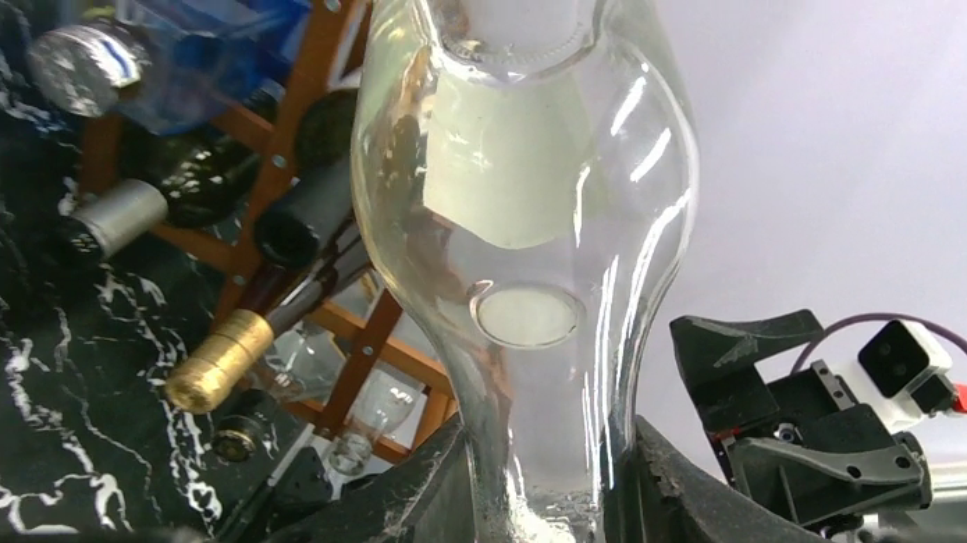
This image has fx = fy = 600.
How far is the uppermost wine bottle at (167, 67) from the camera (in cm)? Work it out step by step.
True size ≈ 11.9 cm
Edges: (31, 67), (270, 67)
Apparent size = 270 − 31 = 239 px
Depth = focal length × true size ÷ apparent size = 600 × 11.9 ÷ 239 = 29.9 cm
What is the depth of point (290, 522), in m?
0.560
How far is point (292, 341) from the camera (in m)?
0.468
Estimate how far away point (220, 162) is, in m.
0.395
